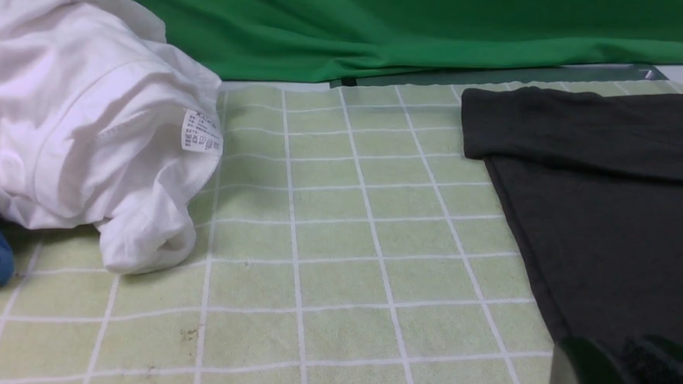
is the spot at pixel [428, 115] more distant from the lens than the spot at pixel [115, 172]
(Y/N) Y
Which is the far one, the spot at pixel [231, 212] or the spot at pixel [70, 122]? the spot at pixel [231, 212]
Tell me how far it is between the spot at pixel [115, 172] and the spot at pixel [651, 129]. Give it in centimetres. 38.5 cm
Estimate the distance between the camera and the spot at pixel [651, 129]. Give it in centimetres. 52.5 cm
What's the distance between the spot at pixel [153, 354] and the spot at pixel [70, 122]? Give it in centimetres. 12.6 cm
distance from camera to the spot at pixel [60, 297]? Give it in centimetres. 36.3 cm
Guess how far the spot at pixel [153, 354] is from the lens. Give it in centimetres. 33.0 cm
What distance separates the spot at pixel [60, 297] from the spot at pixel [428, 115]? Give it in centimetres. 31.0 cm
